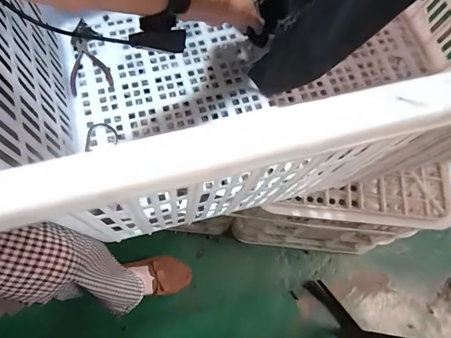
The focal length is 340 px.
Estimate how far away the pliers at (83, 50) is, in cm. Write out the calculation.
Edges: (82, 19), (75, 96)
Real span parallel to the image plane ≈ 15.2 cm
Span in pixels = √((82 − 75)² + (96 − 19)²) = 77 px
Distance = focal length × real span ÷ span in pixels = 340 × 15.2 ÷ 77 = 67.1 cm
